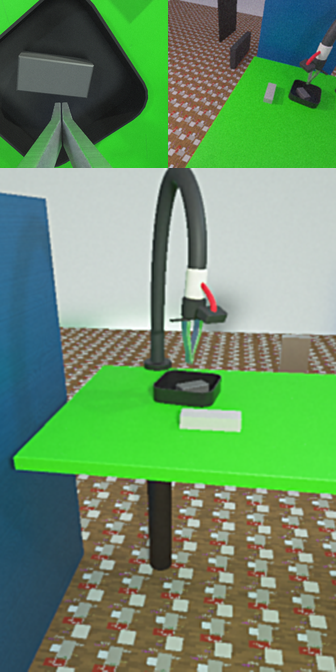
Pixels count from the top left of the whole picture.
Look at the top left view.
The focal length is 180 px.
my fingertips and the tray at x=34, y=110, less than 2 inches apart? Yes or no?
No
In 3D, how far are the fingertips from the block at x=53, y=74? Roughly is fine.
2 inches
